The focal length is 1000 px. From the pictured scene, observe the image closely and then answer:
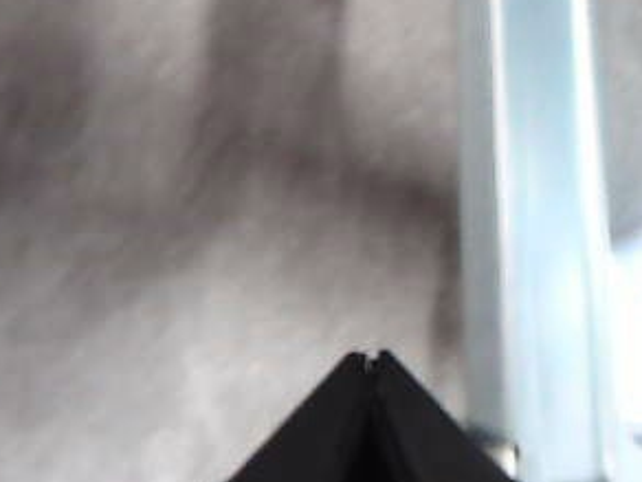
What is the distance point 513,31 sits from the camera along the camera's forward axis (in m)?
0.139

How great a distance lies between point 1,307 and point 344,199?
0.252 ft

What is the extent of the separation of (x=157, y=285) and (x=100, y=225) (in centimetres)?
1.5

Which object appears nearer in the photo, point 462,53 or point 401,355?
point 462,53

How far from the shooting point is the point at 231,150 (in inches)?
6.88

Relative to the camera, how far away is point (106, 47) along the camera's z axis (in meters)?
0.154

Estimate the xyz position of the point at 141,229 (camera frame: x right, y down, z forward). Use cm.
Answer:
(-2.8, -0.2, 16.1)

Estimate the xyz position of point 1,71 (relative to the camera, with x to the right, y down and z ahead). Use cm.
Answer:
(-4.4, -2.4, 14.1)

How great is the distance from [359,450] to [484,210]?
0.041m

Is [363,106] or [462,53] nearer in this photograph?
[462,53]

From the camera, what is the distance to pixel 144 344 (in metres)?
0.162

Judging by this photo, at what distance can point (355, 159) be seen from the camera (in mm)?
201

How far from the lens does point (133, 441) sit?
0.529 feet

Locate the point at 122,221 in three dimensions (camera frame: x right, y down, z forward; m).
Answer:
(-0.031, -0.003, 0.158)

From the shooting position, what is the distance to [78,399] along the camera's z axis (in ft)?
0.502

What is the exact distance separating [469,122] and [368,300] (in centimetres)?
7.4

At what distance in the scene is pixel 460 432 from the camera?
10.6 centimetres

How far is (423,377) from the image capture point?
22.2 cm

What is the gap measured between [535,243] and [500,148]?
0.047 feet

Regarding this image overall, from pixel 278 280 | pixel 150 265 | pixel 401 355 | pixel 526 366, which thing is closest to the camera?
pixel 526 366

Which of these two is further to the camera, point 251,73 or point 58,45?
point 251,73

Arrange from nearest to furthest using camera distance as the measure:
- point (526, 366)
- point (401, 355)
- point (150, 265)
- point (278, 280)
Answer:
1. point (526, 366)
2. point (150, 265)
3. point (278, 280)
4. point (401, 355)
